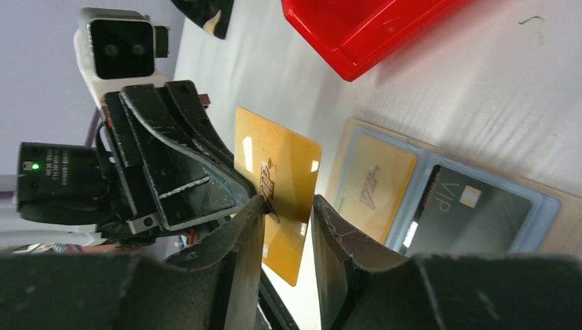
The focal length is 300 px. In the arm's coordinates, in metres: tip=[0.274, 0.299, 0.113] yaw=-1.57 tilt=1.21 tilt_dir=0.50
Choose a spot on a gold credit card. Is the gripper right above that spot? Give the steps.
Gold credit card: pixel (379, 163)
Spot straight below the gripper: (396, 196)
Offset right in the image ≈ -0.014 m
Offset up in the image ≈ 0.025 m
Image right, in the arm's axes = (cos(yaw), sin(yaw)) = (cos(-1.57), sin(-1.57)) = (0.001, -1.000)
Image up, in the arm's axes = (-sin(yaw), cos(yaw)) = (1.000, 0.001)
Move = offset right · image right + offset up · image up = -0.014 · (0.001, -1.000) + 0.025 · (1.000, 0.001) = (0.025, 0.014) m
New position = tip + move = (0.274, 0.299) + (0.025, 0.014) = (0.299, 0.313) m
Distance to move = √(0.025² + 0.014²) = 0.029 m
Lined up (within 0.02 m)? 0.029 ≥ 0.02, so no
